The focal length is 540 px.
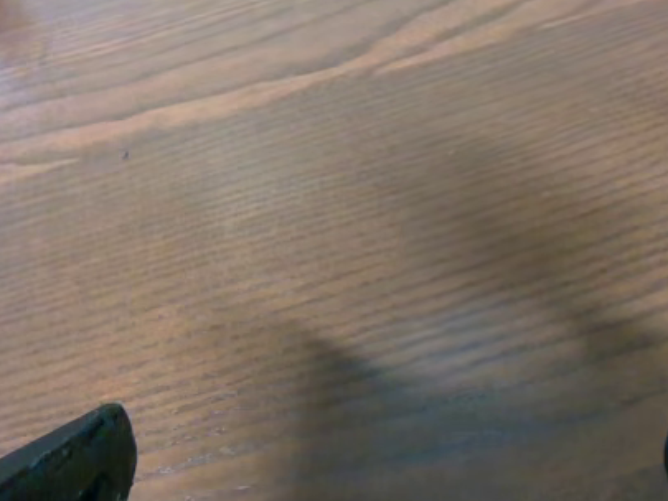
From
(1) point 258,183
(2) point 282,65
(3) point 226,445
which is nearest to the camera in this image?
(3) point 226,445

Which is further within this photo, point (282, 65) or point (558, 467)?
point (282, 65)

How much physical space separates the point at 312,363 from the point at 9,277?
0.13 m

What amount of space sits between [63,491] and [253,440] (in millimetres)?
87

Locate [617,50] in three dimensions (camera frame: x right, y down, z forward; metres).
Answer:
(0.119, -0.085, 0.214)

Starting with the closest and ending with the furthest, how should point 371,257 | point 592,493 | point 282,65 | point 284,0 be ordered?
point 592,493
point 371,257
point 282,65
point 284,0

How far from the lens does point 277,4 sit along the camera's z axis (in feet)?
0.94

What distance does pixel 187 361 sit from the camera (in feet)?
0.60

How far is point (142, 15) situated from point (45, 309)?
7.15 inches

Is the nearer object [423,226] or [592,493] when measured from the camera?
[592,493]

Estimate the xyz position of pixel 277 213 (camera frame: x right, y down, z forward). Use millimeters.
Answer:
(-21, -14, 209)

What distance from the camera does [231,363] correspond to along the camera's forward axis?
18.0 centimetres

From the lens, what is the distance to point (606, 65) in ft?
0.69

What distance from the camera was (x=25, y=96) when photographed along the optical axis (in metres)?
0.29

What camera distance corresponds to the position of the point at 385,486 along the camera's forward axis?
14.7 centimetres

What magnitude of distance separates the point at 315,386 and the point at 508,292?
0.224 feet

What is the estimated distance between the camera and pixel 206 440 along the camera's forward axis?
0.17 metres

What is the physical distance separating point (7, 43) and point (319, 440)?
30.2 cm

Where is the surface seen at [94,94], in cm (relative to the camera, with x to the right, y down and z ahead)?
(-11.7, -7.7, 27.9)

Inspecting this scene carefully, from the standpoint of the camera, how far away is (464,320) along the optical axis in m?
0.17

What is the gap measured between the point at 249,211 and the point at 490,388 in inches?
4.45

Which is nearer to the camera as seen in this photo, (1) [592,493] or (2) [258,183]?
(1) [592,493]

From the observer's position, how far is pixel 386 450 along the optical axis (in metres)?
0.15
